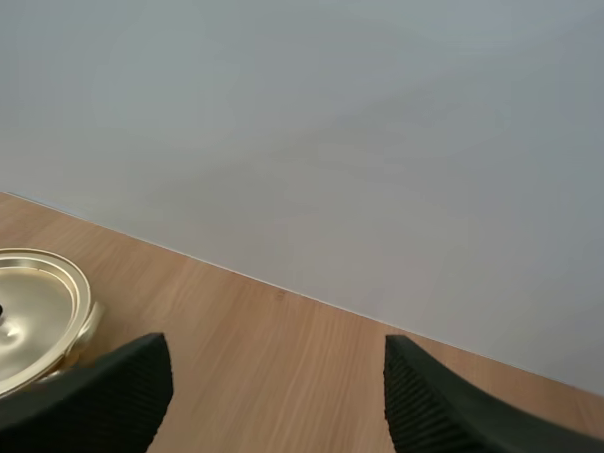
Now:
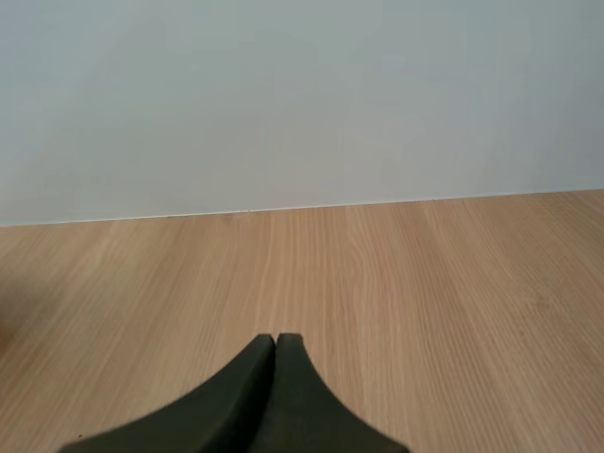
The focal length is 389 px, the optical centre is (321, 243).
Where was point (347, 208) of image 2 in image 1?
[380, 323]
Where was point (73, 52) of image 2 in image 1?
[207, 148]
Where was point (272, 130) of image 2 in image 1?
[343, 254]
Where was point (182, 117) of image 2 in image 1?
[274, 218]
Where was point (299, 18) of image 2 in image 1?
[399, 198]
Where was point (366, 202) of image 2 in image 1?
[397, 324]
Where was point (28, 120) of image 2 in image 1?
[152, 172]
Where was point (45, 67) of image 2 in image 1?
[180, 148]
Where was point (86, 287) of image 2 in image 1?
[158, 329]
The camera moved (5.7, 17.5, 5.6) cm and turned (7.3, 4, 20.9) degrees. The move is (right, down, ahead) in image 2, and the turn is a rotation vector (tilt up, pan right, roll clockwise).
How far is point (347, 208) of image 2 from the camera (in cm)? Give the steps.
Same point in image 1: (380, 323)
Lens distortion: small
Corrected for the turn = (380, 323) rotated by (-7.3, -4, -20.9) degrees = (389, 352)
Shift in y = 352 - 208 = 144 px
Pixels from centre = 352 - 243 = 109 px
Depth = (focal length * move down - pixels from centre * move ahead) / shift = (389 * 17.5 - 109 * 5.6) / 144 = (6807.5 - 610.4) / 144 = 6197.1 / 144 = 43.0 cm
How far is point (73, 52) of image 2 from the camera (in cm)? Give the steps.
Same point in image 1: (207, 148)
Lens distortion: small
Corrected for the turn = (207, 148) rotated by (-7.3, -4, -20.9) degrees = (161, 248)
Shift in y = 248 - 52 = 196 px
Pixels from centre = 248 - 243 = 5 px
Depth = (focal length * move down - pixels from centre * move ahead) / shift = (389 * 17.5 - 5 * 5.6) / 196 = (6807.5 - 28) / 196 = 6779.5 / 196 = 34.6 cm
